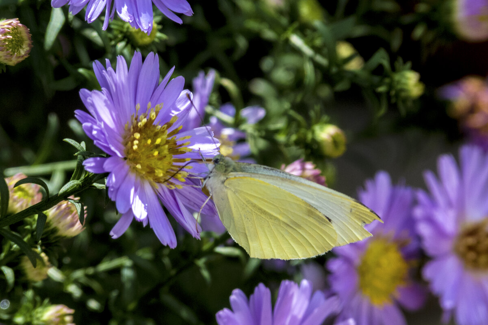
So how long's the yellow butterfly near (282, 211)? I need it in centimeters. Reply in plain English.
My estimate is 2.7 centimetres.
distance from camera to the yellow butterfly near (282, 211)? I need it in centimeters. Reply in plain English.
Around 10.6 centimetres.
